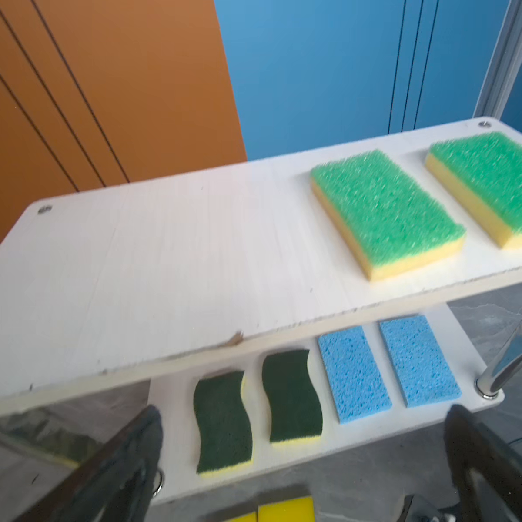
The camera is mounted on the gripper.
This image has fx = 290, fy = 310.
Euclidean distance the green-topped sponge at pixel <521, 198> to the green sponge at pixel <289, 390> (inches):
13.4
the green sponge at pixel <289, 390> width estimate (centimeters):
6.6
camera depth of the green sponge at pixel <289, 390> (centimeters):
40.6
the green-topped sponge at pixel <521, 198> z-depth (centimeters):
20.5
